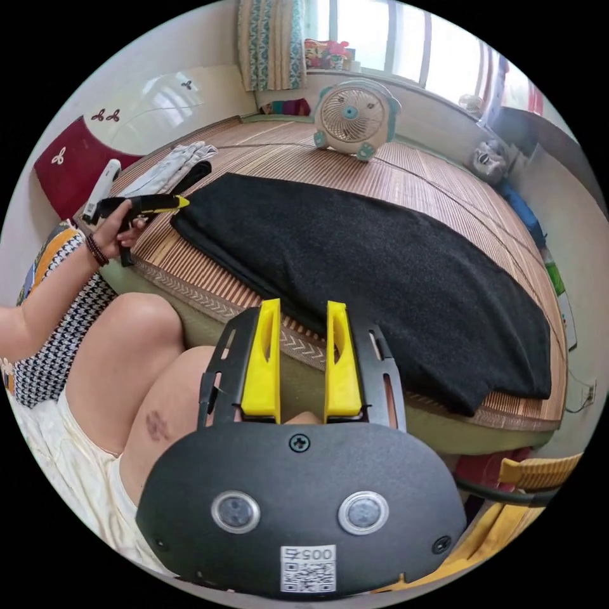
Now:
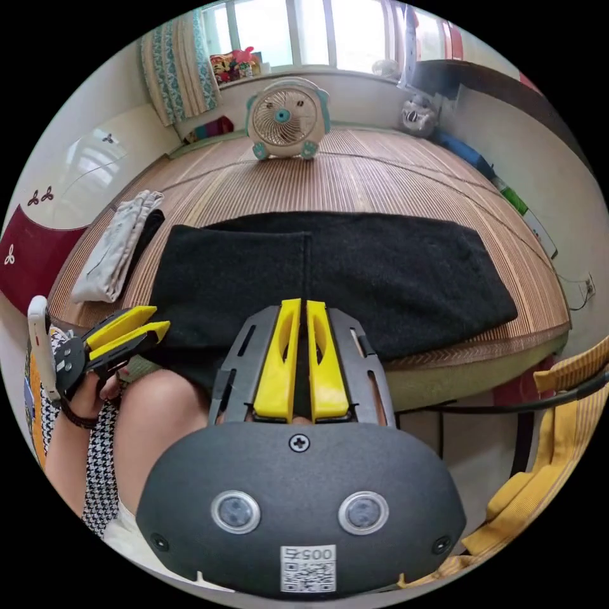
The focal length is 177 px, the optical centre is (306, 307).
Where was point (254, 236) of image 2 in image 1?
[275, 208]
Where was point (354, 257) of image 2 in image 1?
[360, 257]
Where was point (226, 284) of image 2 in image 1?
[233, 240]
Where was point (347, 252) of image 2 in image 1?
[355, 249]
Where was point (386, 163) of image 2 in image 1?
[438, 190]
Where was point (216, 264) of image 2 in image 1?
[232, 221]
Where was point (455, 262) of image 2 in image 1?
[466, 302]
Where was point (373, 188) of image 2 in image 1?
[413, 205]
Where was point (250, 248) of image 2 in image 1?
[267, 216]
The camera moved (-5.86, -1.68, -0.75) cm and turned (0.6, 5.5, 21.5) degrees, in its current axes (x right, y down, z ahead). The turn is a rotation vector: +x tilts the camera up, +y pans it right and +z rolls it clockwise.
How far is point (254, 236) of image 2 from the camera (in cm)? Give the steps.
In image 1: (275, 208)
Lens distortion: too large to triangulate
Estimated depth ≈ 32.4 cm
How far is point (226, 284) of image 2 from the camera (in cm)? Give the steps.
In image 1: (233, 240)
Lens distortion: too large to triangulate
Estimated depth ≈ 29.2 cm
